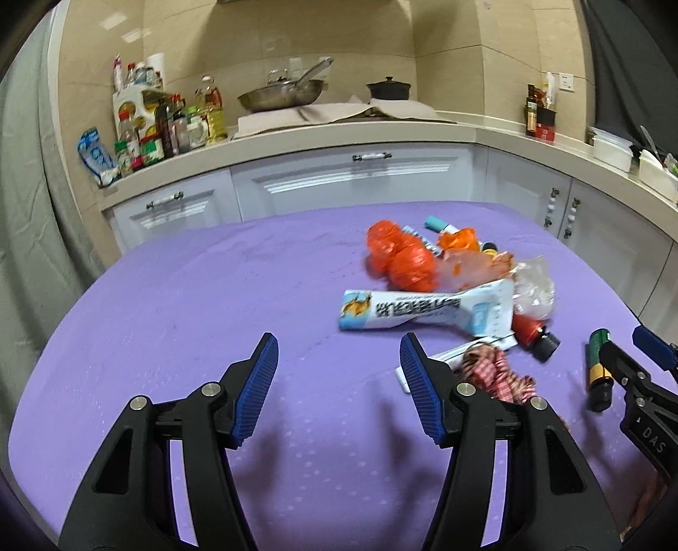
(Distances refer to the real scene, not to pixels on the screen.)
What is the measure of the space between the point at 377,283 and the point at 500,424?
0.198m

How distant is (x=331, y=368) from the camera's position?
0.587 ft

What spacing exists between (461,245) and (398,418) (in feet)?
0.553

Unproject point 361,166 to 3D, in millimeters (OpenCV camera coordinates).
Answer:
(61, -314, 717)

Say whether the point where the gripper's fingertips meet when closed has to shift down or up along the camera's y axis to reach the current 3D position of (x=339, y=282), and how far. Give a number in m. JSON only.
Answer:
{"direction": "up", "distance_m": 0.026}

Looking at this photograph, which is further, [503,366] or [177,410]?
[503,366]

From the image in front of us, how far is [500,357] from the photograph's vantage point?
0.412 ft

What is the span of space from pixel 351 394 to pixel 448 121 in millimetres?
938

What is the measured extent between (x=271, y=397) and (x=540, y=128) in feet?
4.289

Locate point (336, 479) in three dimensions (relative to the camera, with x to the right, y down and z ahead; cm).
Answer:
(-0.3, 11.4, 11.2)

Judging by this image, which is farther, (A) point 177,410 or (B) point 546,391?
(B) point 546,391

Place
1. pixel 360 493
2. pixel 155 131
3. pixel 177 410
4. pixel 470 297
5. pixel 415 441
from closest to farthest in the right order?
1. pixel 177 410
2. pixel 360 493
3. pixel 415 441
4. pixel 470 297
5. pixel 155 131

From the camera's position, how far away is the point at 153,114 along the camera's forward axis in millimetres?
553

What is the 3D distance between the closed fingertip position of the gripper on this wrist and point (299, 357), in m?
0.071

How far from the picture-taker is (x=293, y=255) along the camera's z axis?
0.313 meters

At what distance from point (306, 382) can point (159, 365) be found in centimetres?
13.7

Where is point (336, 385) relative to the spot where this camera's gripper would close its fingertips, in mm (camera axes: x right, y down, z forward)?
(-3, 41, 36)

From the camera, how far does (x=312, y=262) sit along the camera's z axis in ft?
0.974

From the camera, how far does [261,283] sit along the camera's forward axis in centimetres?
27.1

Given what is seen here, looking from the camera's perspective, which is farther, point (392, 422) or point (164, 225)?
point (164, 225)

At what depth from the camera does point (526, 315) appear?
0.523 ft

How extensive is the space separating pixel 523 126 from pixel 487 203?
82.3 cm

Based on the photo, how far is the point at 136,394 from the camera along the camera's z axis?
0.152m

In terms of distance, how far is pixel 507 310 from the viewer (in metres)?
0.166

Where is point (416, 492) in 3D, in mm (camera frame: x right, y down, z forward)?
(41, 118, 101)

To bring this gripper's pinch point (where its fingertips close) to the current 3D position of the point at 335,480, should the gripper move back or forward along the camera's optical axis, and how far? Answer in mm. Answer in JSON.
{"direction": "back", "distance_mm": 19}

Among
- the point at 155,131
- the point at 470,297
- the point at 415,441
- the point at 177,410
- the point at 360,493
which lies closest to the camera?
the point at 177,410
